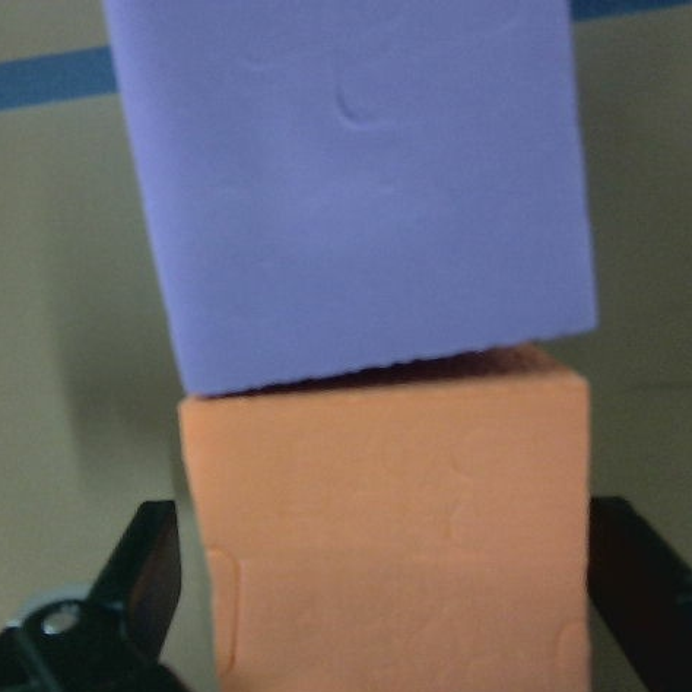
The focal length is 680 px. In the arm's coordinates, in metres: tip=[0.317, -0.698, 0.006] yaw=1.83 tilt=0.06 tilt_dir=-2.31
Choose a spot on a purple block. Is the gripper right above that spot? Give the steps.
Purple block: pixel (358, 175)
Where the gripper would land: (382, 513)
Gap right in the image ≈ -0.004 m
Gap up in the image ≈ 0.071 m
Image right, in the arm's axes = (cos(yaw), sin(yaw)) = (cos(1.83), sin(1.83)) = (-0.256, 0.967)
Image up, in the arm's axes = (-sin(yaw), cos(yaw)) = (-0.967, -0.256)
Move = gap right × image right + gap up × image up = -0.004 × (-0.256, 0.967) + 0.071 × (-0.967, -0.256) = (-0.068, -0.022) m
New position = tip + move = (0.317, -0.698) + (-0.068, -0.022) = (0.249, -0.720) m
Length of the move = √((-0.068)² + (-0.022)²) = 0.071 m
Lined up (within 0.02 m)? 0.071 ≥ 0.02, so no
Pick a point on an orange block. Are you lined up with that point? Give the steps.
Orange block: pixel (396, 540)
Where the gripper would land: (382, 513)
Gap right in the image ≈ 0.001 m
Gap up in the image ≈ 0.018 m (as if seen from straight overhead; perspective puts the point's pixel below the landing spot)
Image right, in the arm's axes = (cos(yaw), sin(yaw)) = (cos(1.83), sin(1.83)) = (-0.256, 0.967)
Image up, in the arm's axes = (-sin(yaw), cos(yaw)) = (-0.967, -0.256)
Move = gap right × image right + gap up × image up = 0.001 × (-0.256, 0.967) + 0.018 × (-0.967, -0.256) = (-0.018, -0.004) m
New position = tip + move = (0.317, -0.698) + (-0.018, -0.004) = (0.299, -0.702) m
Length of the move = √((-0.018)² + (-0.004)²) = 0.018 m
Lined up (within 0.02 m)? 0.018 < 0.02, so yes
